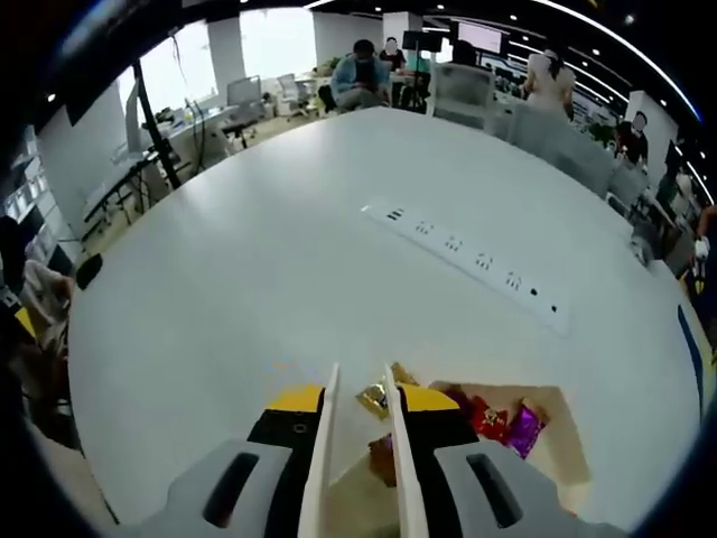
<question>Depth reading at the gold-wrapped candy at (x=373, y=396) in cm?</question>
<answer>It's 16.5 cm away.</answer>
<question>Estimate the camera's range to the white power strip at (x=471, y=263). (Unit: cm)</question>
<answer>24.8 cm from the camera.</answer>
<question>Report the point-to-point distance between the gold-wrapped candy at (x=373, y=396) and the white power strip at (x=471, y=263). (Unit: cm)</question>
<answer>Estimated: 17.6 cm.</answer>
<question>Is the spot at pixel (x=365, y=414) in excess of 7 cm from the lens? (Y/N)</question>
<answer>Y</answer>
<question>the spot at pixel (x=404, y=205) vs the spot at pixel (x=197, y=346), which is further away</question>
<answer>Looks like the spot at pixel (x=404, y=205).</answer>
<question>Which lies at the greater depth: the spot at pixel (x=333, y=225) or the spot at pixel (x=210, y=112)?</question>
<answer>The spot at pixel (x=210, y=112) is deeper.</answer>
